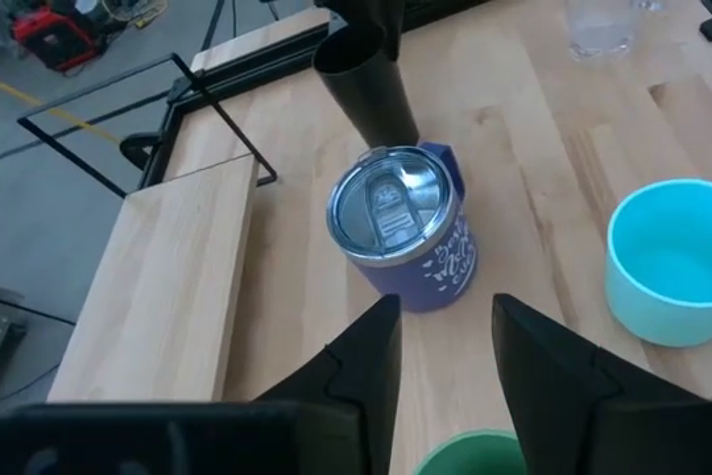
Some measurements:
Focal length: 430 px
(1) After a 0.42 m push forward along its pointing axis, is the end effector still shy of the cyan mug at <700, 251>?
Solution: Nope.
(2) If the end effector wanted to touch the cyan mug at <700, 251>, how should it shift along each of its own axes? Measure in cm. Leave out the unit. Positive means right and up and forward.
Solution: 19.4, -5.2, 18.1
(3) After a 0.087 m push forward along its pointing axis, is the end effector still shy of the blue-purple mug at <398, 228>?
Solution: Yep.
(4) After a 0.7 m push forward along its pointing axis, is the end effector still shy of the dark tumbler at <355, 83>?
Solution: Nope.
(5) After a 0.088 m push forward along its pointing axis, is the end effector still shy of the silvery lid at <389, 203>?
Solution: Yep.
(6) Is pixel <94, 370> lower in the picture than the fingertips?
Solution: Yep.
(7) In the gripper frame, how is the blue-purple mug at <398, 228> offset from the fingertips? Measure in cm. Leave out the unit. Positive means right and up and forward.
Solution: -1.8, -4.0, 19.4
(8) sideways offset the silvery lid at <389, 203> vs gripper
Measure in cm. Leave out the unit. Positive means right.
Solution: -2.6
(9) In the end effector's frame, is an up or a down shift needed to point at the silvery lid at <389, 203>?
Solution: down
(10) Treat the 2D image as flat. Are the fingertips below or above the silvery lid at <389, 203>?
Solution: Below.
